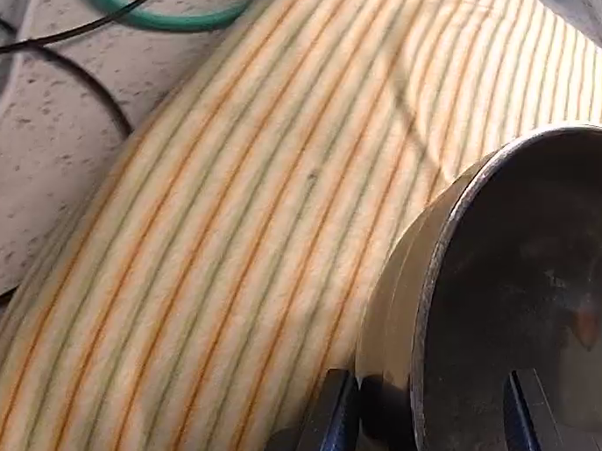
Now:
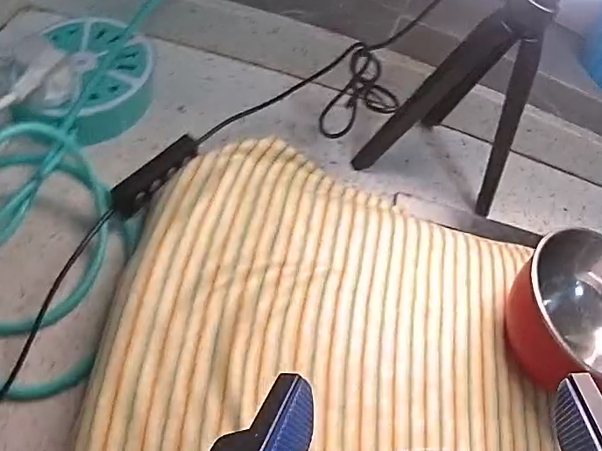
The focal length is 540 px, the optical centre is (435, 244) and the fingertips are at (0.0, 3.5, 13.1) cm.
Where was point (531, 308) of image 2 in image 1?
out of view
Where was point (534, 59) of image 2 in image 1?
out of view
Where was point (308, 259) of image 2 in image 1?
[485, 0]
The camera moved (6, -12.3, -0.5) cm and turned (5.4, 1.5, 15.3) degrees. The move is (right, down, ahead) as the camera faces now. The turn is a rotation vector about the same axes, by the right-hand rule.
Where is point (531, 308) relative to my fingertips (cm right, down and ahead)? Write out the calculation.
Match in image 1: out of view, so can't triangulate
Depth by eye: about 29.0 cm
Right of the camera = (x - centre x) * depth / focal length = (531 - 435) * 29.0 / 540 = 5.2 cm
Down from the camera = (y - centre y) * depth / focal length = (308 - 244) * 29.0 / 540 = 3.4 cm
Offset = (right, down, depth) - fingertips = (5.2, 3.4, 29.0) - (0.0, 3.5, 13.1) = (5.2, -0.1, 15.9) cm
Would closing now pinch that exact spot? no
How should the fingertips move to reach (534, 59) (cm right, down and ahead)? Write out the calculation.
Match in image 1: out of view, so can't triangulate
Depth by eye: about 33.3 cm
Right of the camera: about 6.4 cm
Down from the camera: about -12.0 cm
Offset = (right, down, depth) - fingertips = (6.4, -12.0, 33.3) - (0.0, 3.5, 13.1) = (6.4, -15.5, 20.2) cm
Would closing now pinch that exact spot? no
